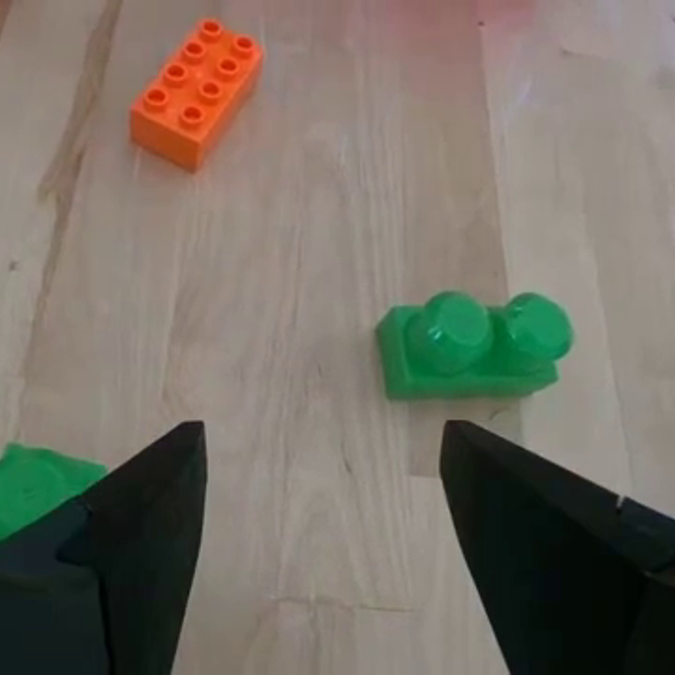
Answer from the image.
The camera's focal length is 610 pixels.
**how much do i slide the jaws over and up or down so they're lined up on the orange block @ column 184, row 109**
4.3 centimetres left; 5.8 centimetres up.

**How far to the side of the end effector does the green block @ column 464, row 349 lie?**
5.6 centimetres right.

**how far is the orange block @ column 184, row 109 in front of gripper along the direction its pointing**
Approx. 16.1 centimetres.

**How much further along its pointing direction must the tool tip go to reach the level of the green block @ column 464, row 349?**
Approx. 9.5 centimetres.

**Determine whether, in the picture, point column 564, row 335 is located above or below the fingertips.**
Above.

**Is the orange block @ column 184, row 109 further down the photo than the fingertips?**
No.

